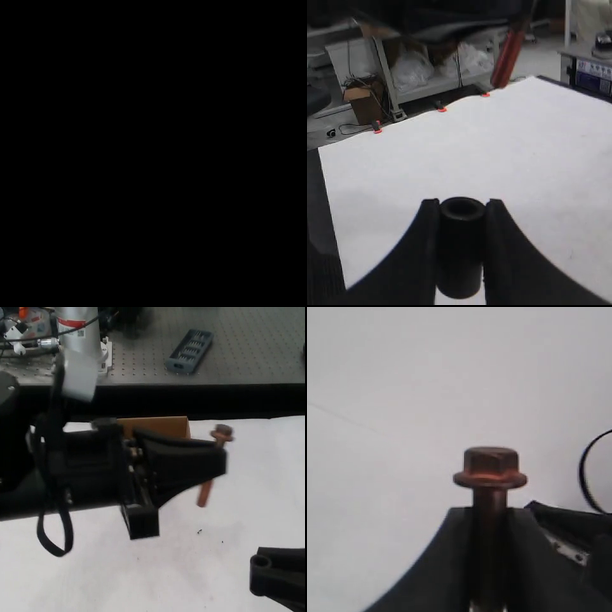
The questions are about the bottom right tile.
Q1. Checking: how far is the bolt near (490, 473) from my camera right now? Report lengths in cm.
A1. Close to 10.7 centimeters.

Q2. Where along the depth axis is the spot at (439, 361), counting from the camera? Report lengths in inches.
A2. I'd estimate 26.0 inches.

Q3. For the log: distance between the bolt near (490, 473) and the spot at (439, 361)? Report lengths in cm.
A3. About 57.7 centimeters apart.

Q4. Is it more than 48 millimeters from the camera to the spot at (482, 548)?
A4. Yes

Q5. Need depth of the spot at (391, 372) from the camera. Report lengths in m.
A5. It's about 0.691 meters away.

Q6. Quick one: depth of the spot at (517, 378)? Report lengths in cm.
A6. Approximately 63.8 centimeters.

